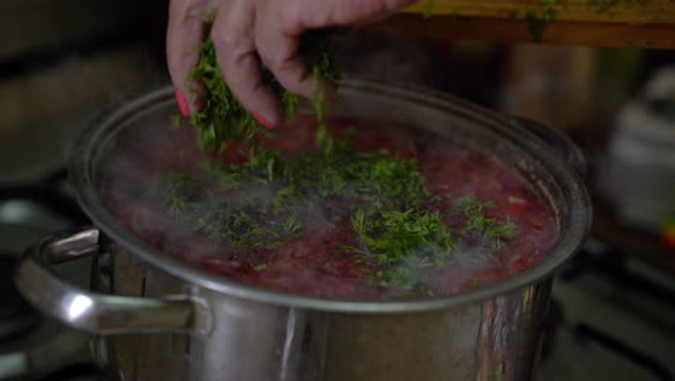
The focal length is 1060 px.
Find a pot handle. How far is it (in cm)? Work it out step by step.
Location: (97, 303)
Edge pixels: (19, 264), (199, 329)
Apparent size = √((199 - 19)² + (329 - 264)²) = 191 px
Physical size ≈ 8.5 cm
Distance from the camera = focal length · physical size / apparent size = 1060 · 8.5 / 191 = 47.2 cm
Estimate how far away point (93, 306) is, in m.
0.46
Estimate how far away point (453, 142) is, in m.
0.66
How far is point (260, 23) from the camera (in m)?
0.49
